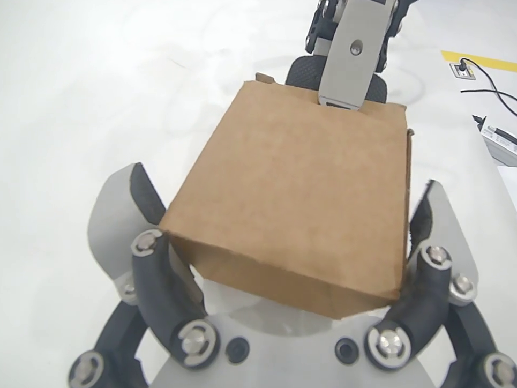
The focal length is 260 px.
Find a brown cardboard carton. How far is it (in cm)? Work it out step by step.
Position in the image: (301, 198)
Edges: (189, 172), (407, 220)
Size in the image = √((407 − 189)² + (220 − 172)²) = 223 px
Actual size ≈ 8.2 cm
Depth = focal length × actual size ÷ size in the image = 260 × 8.2 ÷ 223 = 9.6 cm
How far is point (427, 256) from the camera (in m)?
0.080
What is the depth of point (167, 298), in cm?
6.6
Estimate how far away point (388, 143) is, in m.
0.110
